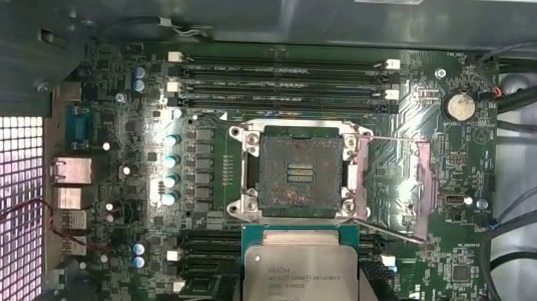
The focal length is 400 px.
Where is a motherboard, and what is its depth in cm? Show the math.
Pixel: (202, 142)
Edge pixels: (57, 176), (492, 190)
Apparent size = √((492 - 57)² + (190 - 176)²) = 435 px
Real size ≈ 30.2 cm
Distance from the camera = focal length · real size / apparent size = 400 · 30.2 / 435 = 27.8 cm
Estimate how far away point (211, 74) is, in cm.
28.3
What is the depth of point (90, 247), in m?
0.275
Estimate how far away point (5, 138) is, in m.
0.211
